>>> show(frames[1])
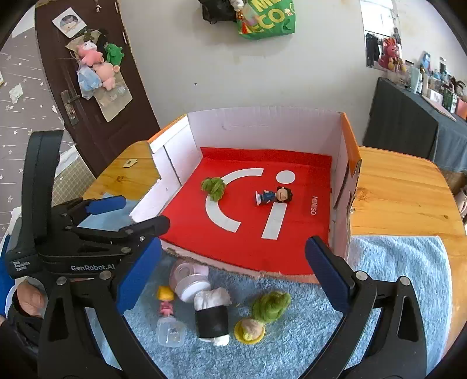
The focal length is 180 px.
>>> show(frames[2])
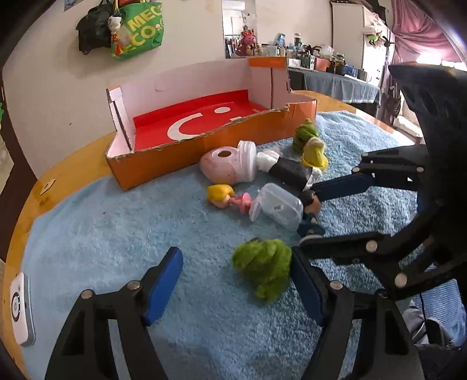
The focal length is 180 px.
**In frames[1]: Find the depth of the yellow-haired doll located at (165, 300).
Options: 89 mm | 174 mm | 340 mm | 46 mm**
174 mm

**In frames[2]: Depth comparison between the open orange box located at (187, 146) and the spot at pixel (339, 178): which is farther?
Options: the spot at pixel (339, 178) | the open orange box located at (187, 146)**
the open orange box located at (187, 146)

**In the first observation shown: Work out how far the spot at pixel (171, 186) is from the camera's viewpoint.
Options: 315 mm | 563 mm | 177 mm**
315 mm

